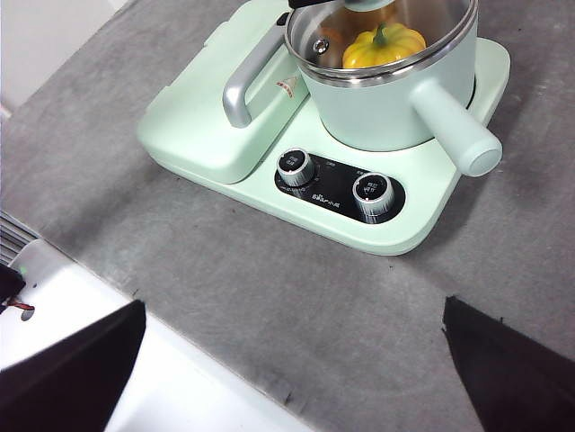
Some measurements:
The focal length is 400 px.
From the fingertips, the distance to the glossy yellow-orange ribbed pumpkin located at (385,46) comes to 12.8 inches.
